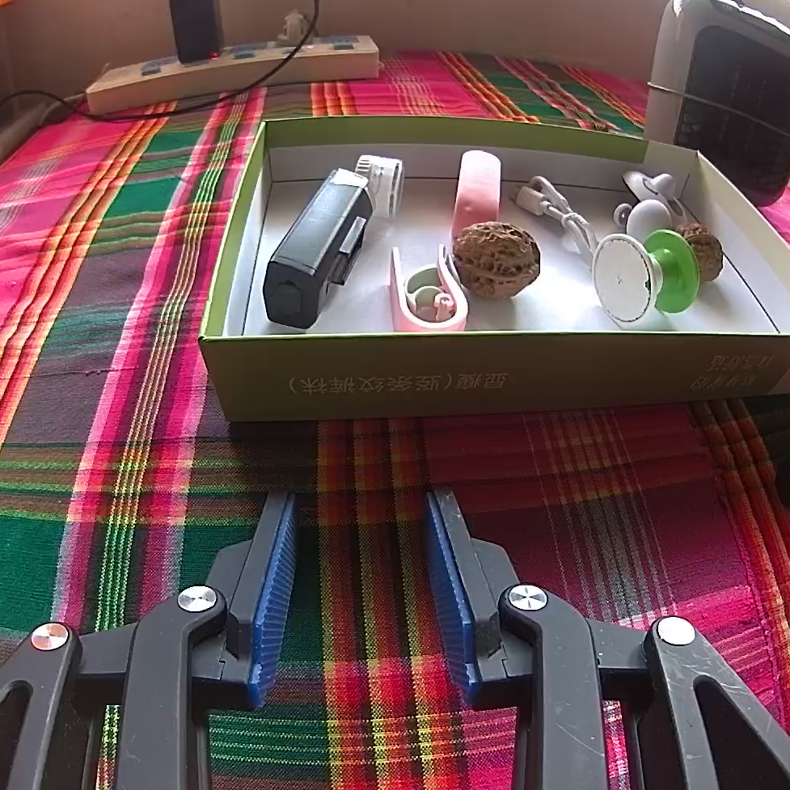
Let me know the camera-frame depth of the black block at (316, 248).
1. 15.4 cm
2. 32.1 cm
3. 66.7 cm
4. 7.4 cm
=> 1
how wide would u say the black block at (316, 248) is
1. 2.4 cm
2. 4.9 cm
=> 1
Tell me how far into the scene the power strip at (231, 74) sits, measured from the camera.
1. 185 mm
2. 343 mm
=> 2
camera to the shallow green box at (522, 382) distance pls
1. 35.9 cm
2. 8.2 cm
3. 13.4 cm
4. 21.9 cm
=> 3
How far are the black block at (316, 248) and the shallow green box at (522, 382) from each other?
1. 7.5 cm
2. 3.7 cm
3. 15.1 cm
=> 1
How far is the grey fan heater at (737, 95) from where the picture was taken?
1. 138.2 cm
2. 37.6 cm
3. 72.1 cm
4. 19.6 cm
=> 4
